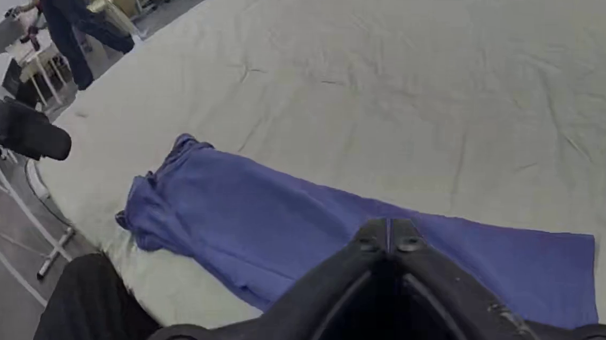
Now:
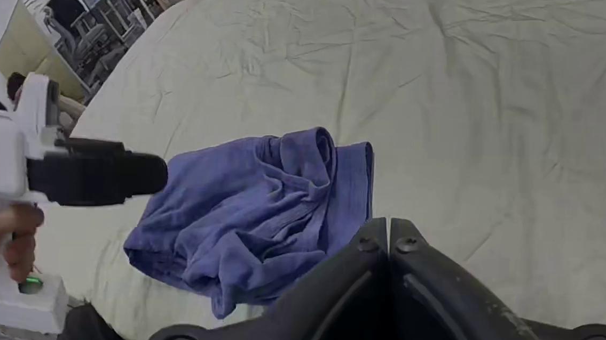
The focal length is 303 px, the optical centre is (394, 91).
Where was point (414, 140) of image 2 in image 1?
[521, 224]
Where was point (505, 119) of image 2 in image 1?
[593, 228]
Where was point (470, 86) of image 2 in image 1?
[571, 189]
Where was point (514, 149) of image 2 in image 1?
[594, 255]
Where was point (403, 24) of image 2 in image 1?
[520, 106]
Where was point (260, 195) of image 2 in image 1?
hidden
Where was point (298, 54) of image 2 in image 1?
[415, 95]
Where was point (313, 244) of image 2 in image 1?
hidden
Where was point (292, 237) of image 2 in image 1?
hidden
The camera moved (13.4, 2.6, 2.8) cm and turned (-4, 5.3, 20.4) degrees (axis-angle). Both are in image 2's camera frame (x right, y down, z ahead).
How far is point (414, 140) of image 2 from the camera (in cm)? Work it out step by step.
In image 1: (521, 224)
Lens distortion: too large to triangulate
Estimated depth: about 29.4 cm
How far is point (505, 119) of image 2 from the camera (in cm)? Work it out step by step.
In image 1: (593, 228)
Lens distortion: too large to triangulate
Estimated depth: about 28.2 cm
